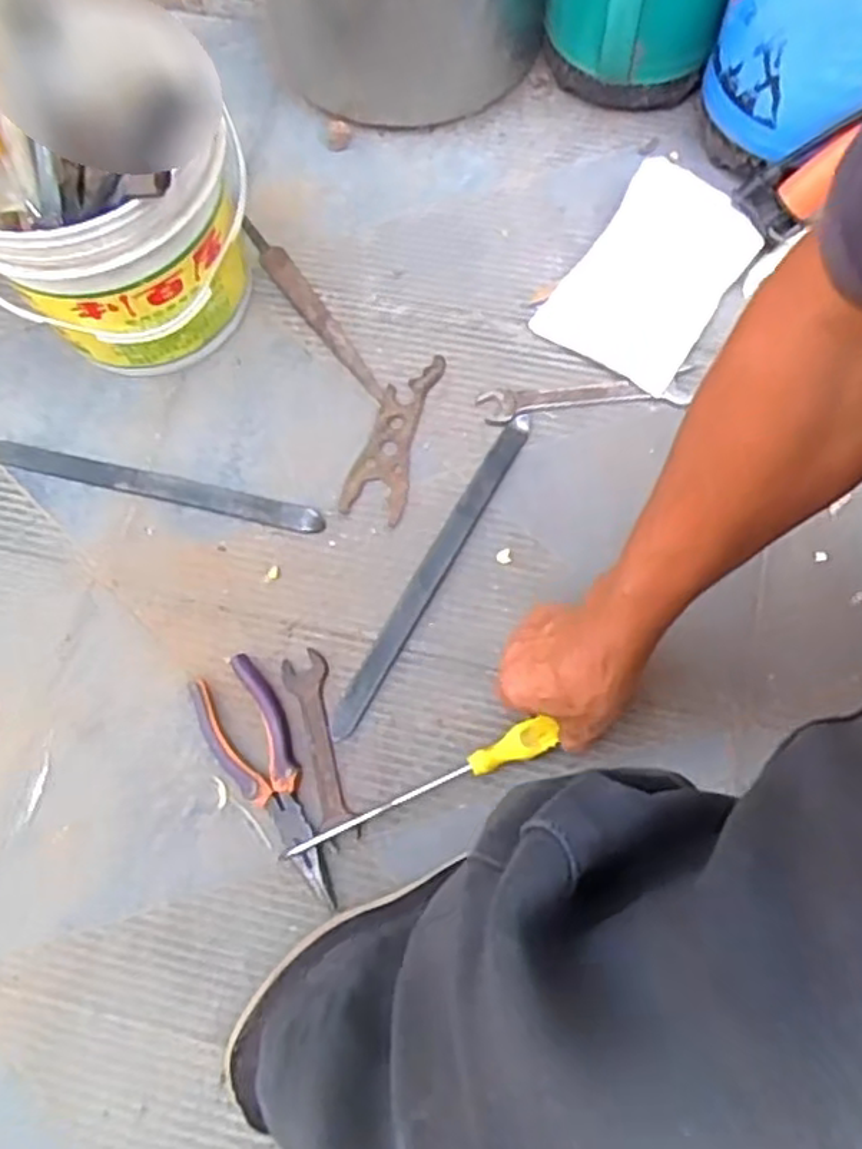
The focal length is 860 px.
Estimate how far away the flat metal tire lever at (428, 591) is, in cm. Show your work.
Edge pixels: (525, 415), (334, 738)
Real size parallel to the image plane ~ 29.1 cm
Size in the image = sqrt((525 - 334)**2 + (738 - 415)**2) = 375 px
Depth = focal length * real size / size in the image = 860 * 29.1 / 375 = 66.7 cm
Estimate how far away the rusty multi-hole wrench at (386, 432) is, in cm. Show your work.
Edge pixels: (438, 355), (389, 527)
Real size parallel to the image plane ~ 14.7 cm
Size in the image = sqrt((438 - 389)**2 + (527 - 355)**2) = 179 px
Depth = focal length * real size / size in the image = 860 * 14.7 / 179 = 70.6 cm
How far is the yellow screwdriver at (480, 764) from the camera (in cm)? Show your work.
Edge pixels: (289, 859), (558, 725)
Real size parallel to the image plane ~ 20.9 cm
Size in the image = sqrt((558 - 289)**2 + (859 - 725)**2) = 301 px
Depth = focal length * real size / size in the image = 860 * 20.9 / 301 = 59.7 cm
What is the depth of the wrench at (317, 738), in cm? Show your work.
Edge pixels: (308, 647), (351, 817)
Real size parallel to the image plane ~ 12.6 cm
Size in the image = sqrt((351 - 308)**2 + (817 - 647)**2) = 175 px
Depth = focal length * real size / size in the image = 860 * 12.6 / 175 = 61.9 cm
